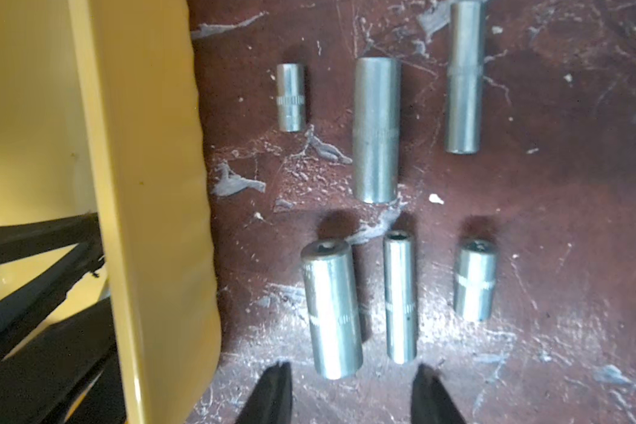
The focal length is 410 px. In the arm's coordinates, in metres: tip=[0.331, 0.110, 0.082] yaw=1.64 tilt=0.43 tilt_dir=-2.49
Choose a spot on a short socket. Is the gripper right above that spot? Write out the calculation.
Short socket: at (289, 73)
Where the gripper would land: (389, 277)
Gap right in the image ≈ -0.039 m
Gap up in the image ≈ 0.072 m
Image right, in the arm's axes = (cos(yaw), sin(yaw)) = (cos(1.64), sin(1.64)) = (-0.069, 0.998)
Image up, in the arm's axes = (-sin(yaw), cos(yaw)) = (-0.998, -0.069)
Move = gap right * image right + gap up * image up = -0.039 * (-0.069, 0.998) + 0.072 * (-0.998, -0.069) = (-0.069, -0.044) m
Target = tip + move = (0.331, 0.110) + (-0.069, -0.044) = (0.262, 0.066) m
Distance to move = sqrt((-0.069)^2 + (-0.044)^2) = 0.082 m
Lined up (within 0.02 m)? 0.082 >= 0.02, so no
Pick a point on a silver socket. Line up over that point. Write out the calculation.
Silver socket: at (325, 257)
Where the gripper would land: (389, 277)
Gap right in the image ≈ -0.022 m
Gap up in the image ≈ 0.009 m
Image right, in the arm's axes = (cos(yaw), sin(yaw)) = (cos(1.64), sin(1.64)) = (-0.069, 0.998)
Image up, in the arm's axes = (-sin(yaw), cos(yaw)) = (-0.998, -0.069)
Move = gap right * image right + gap up * image up = -0.022 * (-0.069, 0.998) + 0.009 * (-0.998, -0.069) = (-0.007, -0.023) m
Target = tip + move = (0.331, 0.110) + (-0.007, -0.023) = (0.324, 0.087) m
Distance to move = sqrt((-0.007)^2 + (-0.023)^2) = 0.024 m
Lined up to begin with (within 0.02 m)? 0.024 >= 0.02, so no
